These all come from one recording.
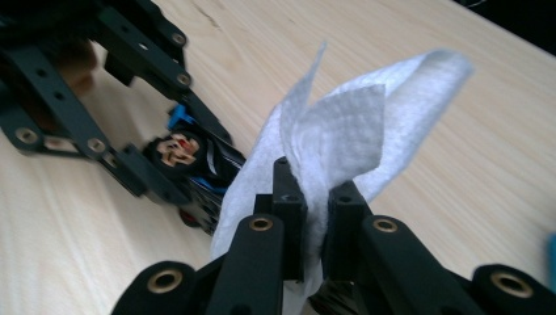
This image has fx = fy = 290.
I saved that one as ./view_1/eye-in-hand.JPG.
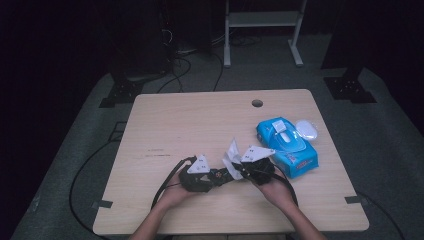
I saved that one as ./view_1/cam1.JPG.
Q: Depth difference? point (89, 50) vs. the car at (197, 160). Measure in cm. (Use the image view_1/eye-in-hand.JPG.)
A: 3.0 cm
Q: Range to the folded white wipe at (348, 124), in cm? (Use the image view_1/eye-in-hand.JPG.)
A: 8.5 cm
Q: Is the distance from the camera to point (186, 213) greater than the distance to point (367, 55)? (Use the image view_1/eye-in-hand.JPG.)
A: nope
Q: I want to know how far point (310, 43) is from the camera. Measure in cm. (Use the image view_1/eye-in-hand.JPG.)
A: 29.9 cm
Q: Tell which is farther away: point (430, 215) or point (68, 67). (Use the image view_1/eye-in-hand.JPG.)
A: point (430, 215)
